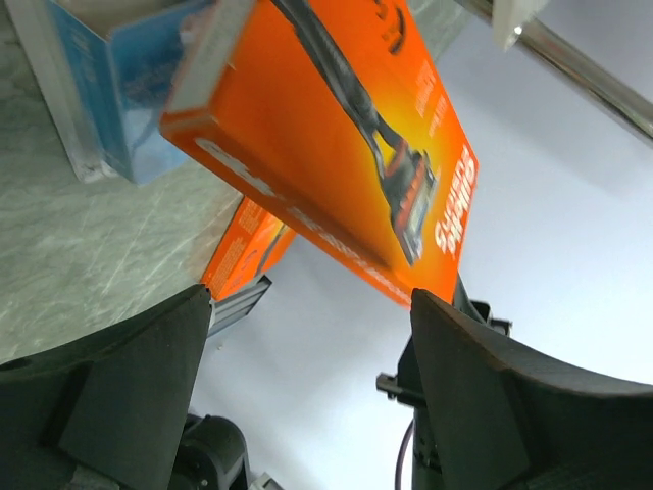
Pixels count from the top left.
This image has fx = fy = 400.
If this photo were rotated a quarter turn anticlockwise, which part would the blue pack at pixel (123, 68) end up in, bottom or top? Bottom.
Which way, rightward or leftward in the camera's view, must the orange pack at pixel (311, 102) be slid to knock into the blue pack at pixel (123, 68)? Leftward.
